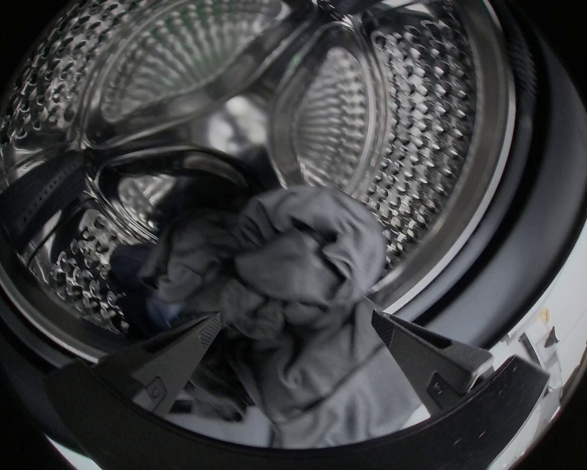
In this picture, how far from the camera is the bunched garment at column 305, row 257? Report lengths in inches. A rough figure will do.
4
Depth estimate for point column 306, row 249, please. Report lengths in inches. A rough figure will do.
4
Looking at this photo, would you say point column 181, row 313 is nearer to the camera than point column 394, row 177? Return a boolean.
true
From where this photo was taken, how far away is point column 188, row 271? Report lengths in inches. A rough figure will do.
5
